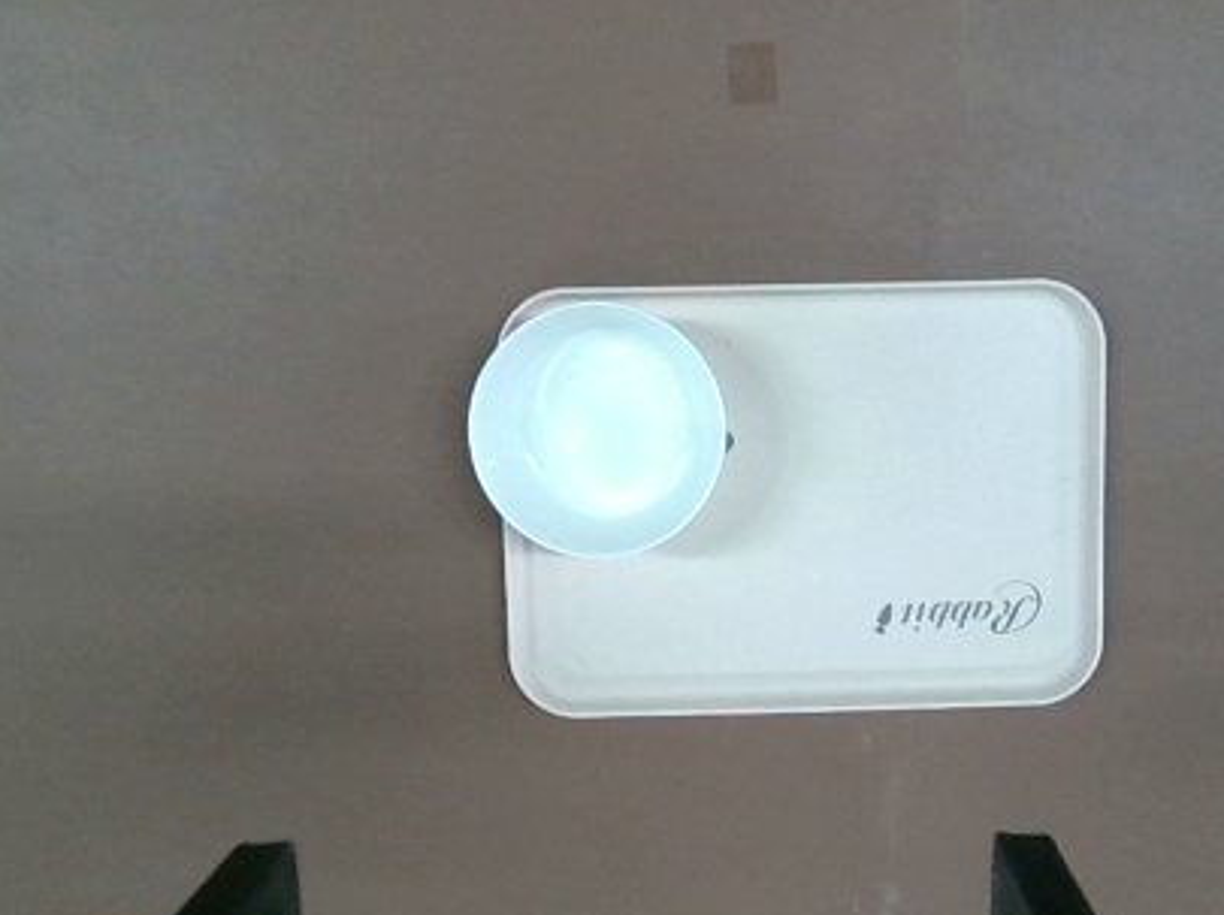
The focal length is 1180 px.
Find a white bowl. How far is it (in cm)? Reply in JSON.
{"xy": [599, 433], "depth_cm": 58.0}
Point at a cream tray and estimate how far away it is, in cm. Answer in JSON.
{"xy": [959, 439], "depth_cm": 59.9}
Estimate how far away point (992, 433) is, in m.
0.599
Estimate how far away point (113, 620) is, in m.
0.602
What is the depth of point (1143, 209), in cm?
59.2
